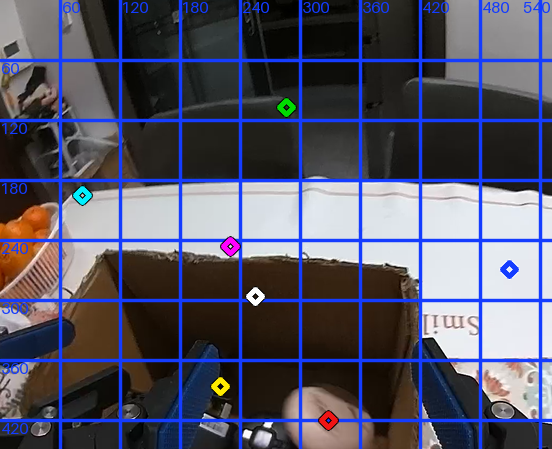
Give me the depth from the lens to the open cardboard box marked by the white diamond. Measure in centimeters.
About 22.3 cm.
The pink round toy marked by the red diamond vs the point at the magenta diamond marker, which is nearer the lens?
The pink round toy marked by the red diamond.
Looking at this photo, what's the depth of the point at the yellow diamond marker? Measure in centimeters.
About 28.6 cm.
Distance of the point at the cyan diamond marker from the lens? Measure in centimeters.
About 72.5 cm.
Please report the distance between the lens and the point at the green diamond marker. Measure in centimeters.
About 56.2 cm.
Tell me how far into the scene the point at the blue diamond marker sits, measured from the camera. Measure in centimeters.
About 32.0 cm.
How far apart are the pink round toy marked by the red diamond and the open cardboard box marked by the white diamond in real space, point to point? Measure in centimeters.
About 10.0 cm.
